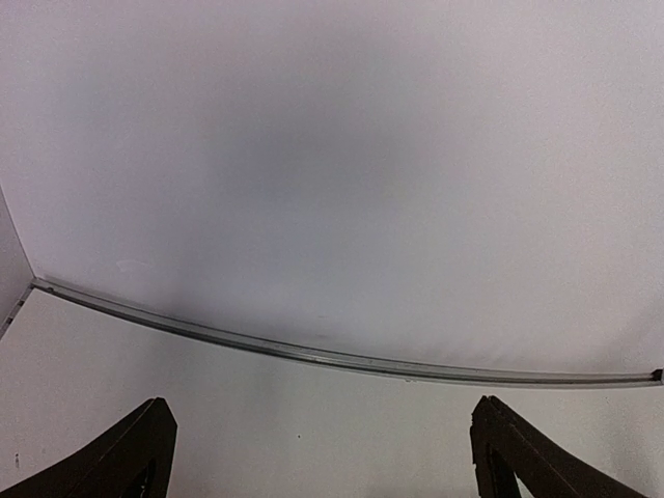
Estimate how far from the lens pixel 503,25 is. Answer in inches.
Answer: 7.1in
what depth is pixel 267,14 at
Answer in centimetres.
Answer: 18.8cm
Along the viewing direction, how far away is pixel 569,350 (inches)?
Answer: 16.0in
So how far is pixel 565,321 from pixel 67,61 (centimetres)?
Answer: 58.3cm
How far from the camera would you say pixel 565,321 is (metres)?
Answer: 0.365m
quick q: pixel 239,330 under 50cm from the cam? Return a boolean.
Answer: true
